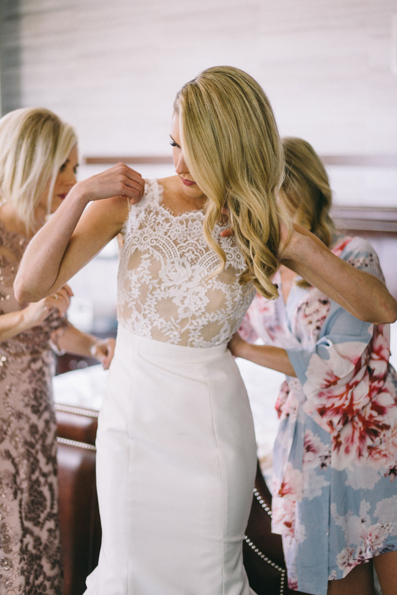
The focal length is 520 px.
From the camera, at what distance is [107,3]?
3.60 metres

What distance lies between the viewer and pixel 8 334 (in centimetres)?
149

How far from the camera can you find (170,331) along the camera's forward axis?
1188 mm

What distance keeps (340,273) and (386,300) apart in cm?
16

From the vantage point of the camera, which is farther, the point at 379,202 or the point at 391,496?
the point at 379,202

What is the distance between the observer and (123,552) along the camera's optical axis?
1199 mm

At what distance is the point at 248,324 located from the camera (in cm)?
190

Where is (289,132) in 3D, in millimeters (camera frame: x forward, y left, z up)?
(3023, -526, 954)

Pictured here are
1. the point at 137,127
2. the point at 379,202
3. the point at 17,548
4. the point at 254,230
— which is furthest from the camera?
the point at 137,127

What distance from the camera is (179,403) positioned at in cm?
120

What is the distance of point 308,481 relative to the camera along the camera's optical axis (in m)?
1.58

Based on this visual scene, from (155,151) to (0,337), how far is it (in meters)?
2.40

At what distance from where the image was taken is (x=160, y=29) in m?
3.44

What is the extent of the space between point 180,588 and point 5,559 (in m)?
0.61

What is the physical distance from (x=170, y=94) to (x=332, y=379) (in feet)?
8.51

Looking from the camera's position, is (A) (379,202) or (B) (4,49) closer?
(A) (379,202)

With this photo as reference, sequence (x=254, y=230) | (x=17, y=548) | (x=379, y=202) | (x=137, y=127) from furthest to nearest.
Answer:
(x=137, y=127) → (x=379, y=202) → (x=17, y=548) → (x=254, y=230)

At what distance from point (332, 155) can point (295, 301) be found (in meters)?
1.51

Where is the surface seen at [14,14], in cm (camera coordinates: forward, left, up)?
(398, 140, 216)

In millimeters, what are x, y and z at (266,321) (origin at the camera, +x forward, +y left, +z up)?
(1843, -240, -83)

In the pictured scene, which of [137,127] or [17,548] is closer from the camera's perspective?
[17,548]

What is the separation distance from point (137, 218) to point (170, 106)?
102 inches

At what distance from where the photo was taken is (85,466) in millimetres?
1801
